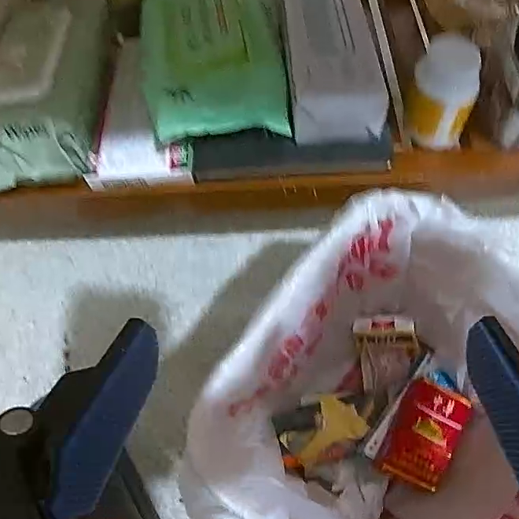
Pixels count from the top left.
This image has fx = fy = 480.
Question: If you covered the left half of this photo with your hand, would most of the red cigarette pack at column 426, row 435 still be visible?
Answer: yes

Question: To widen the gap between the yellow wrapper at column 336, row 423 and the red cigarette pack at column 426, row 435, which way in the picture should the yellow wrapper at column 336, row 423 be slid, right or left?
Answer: left

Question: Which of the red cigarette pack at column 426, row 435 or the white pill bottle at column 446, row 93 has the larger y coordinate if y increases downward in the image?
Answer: the red cigarette pack

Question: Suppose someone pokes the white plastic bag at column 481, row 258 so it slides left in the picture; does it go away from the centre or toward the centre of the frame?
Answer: toward the centre

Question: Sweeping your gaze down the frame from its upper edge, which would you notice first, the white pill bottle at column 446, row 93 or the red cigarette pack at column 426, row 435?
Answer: the white pill bottle

